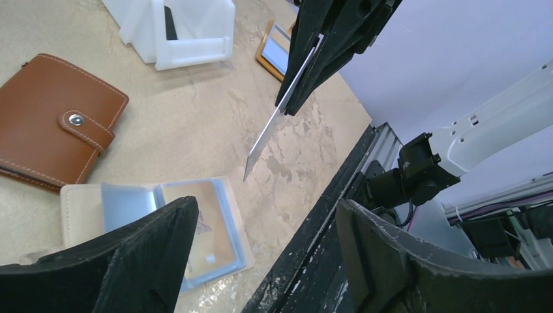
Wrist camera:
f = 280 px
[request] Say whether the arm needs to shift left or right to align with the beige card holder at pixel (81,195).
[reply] left
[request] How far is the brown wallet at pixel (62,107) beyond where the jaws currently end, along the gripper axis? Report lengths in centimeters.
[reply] 10.0cm
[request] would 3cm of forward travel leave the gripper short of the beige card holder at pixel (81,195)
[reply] yes
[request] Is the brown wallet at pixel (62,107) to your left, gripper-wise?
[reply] yes
